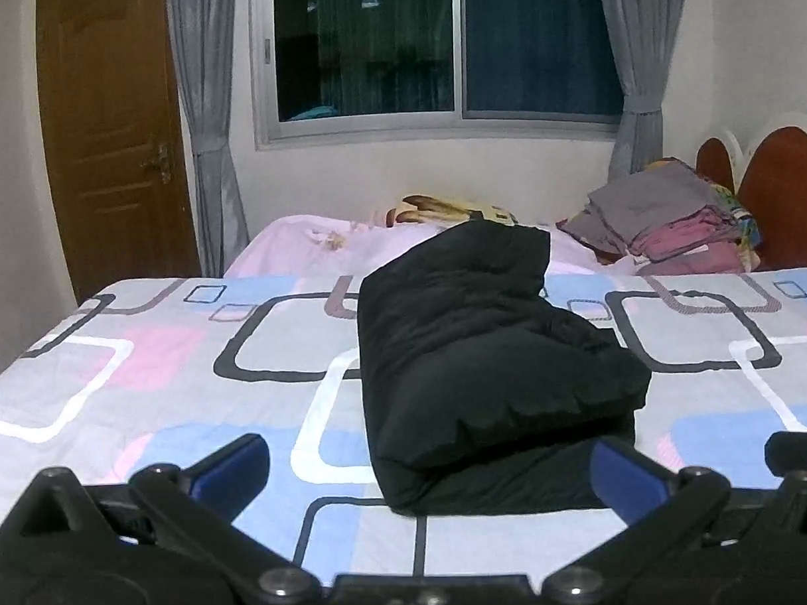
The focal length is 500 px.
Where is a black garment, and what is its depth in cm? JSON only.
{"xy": [486, 361], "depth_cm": 39.5}
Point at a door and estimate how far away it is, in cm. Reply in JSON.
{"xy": [105, 125], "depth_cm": 173.1}
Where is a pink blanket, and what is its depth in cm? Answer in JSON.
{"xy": [326, 243], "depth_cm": 128.2}
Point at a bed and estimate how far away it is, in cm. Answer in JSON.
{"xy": [776, 377], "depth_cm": 57.7}
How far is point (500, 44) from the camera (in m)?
1.87
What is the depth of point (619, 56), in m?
1.80
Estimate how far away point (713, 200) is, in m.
1.53
